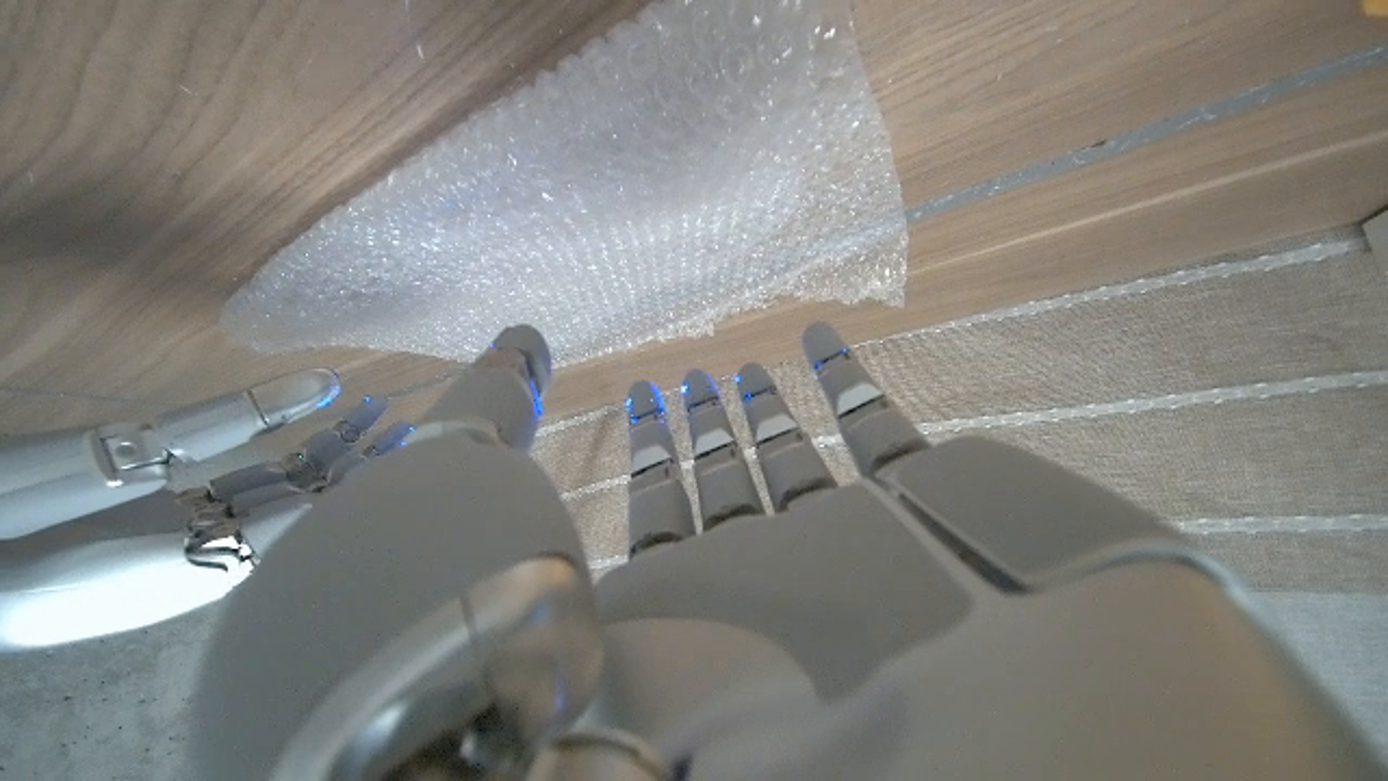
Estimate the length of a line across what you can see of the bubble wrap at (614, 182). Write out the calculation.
Physical span ≈ 32.8 cm
Edge pixels: (297, 239), (884, 134)
Span in the image = √((884 − 297)² + (239 − 134)²) = 596 px
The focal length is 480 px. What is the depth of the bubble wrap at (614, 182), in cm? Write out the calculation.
Distance from the camera = focal length × physical span / span in the image = 480 × 32.8 / 596 = 26.4 cm
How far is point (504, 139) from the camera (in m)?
0.222
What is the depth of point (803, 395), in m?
0.625
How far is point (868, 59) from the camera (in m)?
0.206
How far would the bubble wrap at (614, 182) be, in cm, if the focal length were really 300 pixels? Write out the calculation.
Distance from the camera = focal length × physical span / span in the image = 300 × 32.8 / 596 = 16.5 cm
